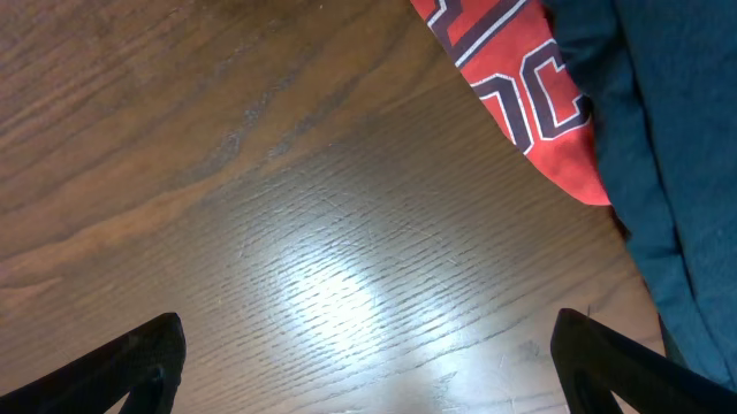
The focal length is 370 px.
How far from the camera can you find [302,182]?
213 mm

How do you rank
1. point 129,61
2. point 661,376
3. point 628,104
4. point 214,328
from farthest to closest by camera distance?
point 214,328 > point 129,61 > point 628,104 > point 661,376

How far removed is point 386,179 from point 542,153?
0.086 m

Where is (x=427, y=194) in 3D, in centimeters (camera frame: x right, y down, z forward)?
(3.6, -0.6, 21.6)

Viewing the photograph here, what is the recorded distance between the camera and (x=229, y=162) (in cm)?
20.8

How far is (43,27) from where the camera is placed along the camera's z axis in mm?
185

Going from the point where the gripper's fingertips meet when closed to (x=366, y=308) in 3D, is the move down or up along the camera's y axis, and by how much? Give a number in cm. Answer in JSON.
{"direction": "down", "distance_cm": 3.1}

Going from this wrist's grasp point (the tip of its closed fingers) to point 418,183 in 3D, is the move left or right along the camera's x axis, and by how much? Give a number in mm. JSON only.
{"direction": "right", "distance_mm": 31}

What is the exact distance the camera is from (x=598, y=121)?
177 mm

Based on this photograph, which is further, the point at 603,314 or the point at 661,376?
the point at 603,314

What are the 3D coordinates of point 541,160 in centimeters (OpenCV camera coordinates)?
(9.7, -2.5, 20.5)

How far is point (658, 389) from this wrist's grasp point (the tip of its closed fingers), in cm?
5.9

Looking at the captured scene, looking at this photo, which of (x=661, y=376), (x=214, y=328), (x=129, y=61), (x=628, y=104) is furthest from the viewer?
(x=214, y=328)

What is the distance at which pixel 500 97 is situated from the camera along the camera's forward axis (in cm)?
19.0

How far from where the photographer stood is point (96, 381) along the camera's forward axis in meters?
0.070

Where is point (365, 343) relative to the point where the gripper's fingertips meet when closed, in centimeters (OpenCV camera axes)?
(0.1, 5.7, 15.3)

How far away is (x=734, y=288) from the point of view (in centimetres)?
20.7

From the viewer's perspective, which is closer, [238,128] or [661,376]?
[661,376]

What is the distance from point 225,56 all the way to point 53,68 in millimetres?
89

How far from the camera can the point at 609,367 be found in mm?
69

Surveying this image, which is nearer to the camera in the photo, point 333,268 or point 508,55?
point 508,55

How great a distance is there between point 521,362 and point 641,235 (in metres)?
0.116

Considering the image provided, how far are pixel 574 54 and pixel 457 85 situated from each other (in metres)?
0.055

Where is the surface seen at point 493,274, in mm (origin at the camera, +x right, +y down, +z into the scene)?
(80, 43, 234)

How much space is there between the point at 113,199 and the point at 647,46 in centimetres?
27.7

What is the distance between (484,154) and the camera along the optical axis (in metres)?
0.209
